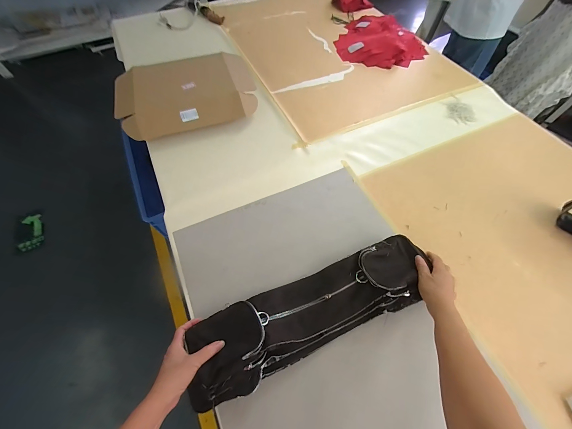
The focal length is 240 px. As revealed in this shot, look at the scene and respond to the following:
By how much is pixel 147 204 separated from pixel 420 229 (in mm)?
1014

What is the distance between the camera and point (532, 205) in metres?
0.657

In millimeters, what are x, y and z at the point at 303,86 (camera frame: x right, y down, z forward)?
(64, -473, 889)

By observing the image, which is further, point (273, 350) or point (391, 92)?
point (391, 92)

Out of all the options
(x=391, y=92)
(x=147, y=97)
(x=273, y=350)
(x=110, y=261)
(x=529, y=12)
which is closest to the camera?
(x=273, y=350)

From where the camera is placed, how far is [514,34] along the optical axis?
52.58 inches

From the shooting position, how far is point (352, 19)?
1110mm

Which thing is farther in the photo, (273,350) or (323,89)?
(323,89)

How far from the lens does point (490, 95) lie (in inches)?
33.39

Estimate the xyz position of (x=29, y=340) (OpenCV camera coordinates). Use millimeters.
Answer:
(-1310, 646, 1231)

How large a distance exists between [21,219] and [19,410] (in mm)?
932

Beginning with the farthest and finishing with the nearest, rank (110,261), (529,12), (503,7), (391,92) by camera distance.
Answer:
1. (110,261)
2. (529,12)
3. (503,7)
4. (391,92)

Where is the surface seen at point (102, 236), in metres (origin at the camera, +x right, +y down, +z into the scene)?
(-1.198, 0.140, 1.570)

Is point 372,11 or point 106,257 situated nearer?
point 372,11

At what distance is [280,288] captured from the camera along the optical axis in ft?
1.802

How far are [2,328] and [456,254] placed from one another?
6.252 feet

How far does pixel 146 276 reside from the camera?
1807mm

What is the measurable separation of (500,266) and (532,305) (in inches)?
3.83

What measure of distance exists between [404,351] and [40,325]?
6.121 feet

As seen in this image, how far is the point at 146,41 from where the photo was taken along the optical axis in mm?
1029

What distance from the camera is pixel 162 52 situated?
3.452ft

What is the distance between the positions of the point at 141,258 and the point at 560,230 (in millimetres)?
2169

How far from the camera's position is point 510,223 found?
2.105ft
